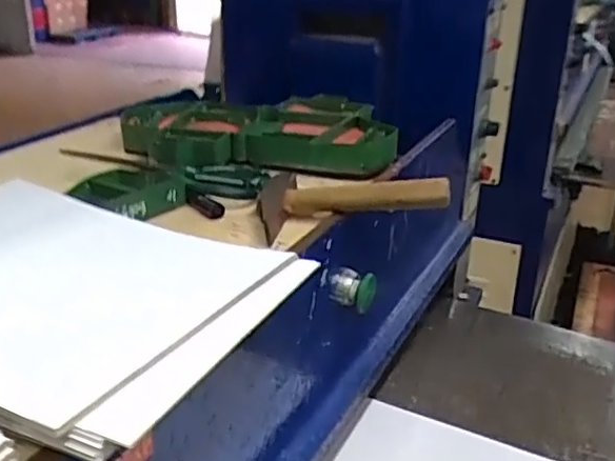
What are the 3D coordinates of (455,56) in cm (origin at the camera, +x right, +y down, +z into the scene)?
(28.7, -33.9, 128.1)

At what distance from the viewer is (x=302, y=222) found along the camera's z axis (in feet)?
1.901

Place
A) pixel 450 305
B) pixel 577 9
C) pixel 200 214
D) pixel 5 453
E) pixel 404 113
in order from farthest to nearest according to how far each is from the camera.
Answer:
pixel 577 9
pixel 404 113
pixel 450 305
pixel 200 214
pixel 5 453

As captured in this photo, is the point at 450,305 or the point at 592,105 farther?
the point at 592,105

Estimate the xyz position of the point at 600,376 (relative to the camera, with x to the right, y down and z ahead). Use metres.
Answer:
(0.409, 0.204, 0.930)

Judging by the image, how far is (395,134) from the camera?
693mm

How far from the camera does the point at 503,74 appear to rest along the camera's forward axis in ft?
4.589

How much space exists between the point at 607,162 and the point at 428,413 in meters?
1.252

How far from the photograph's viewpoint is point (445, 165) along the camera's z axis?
950 millimetres

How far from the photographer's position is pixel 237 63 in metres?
1.244

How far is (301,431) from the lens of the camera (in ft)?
1.948

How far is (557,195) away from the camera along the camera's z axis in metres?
1.713

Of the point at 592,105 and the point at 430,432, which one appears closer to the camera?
the point at 430,432

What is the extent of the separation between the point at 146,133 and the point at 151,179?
0.122 metres

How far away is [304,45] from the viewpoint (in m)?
1.050

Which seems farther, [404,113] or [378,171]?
[404,113]

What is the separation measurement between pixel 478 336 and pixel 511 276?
0.768 m

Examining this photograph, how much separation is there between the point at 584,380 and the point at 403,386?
26.7 cm

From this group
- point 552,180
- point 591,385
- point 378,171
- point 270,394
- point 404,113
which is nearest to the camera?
point 270,394

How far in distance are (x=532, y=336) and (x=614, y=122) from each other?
4.898 ft

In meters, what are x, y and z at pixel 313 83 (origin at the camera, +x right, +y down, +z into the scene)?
(0.011, -0.288, 1.276)

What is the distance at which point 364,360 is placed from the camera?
708 mm

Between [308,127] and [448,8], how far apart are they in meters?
0.438
